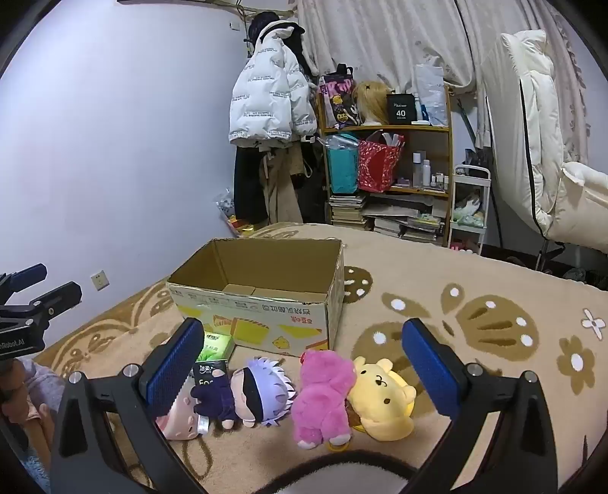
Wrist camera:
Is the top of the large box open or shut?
Open
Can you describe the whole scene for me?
An open box sits on a beige surface with brown flower patterns, with a row of colorful plush toys in front of it. Behind it are a crowded shelf, a white puffy jacket hanging by the wall, and pale curtains. Black gripper parts with blue pads show in the foreground.
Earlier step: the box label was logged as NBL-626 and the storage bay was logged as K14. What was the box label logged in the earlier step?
The box label was logged as NBL-626.
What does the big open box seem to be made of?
Cardboard
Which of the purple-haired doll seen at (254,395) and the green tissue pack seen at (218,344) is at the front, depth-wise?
purple-haired doll
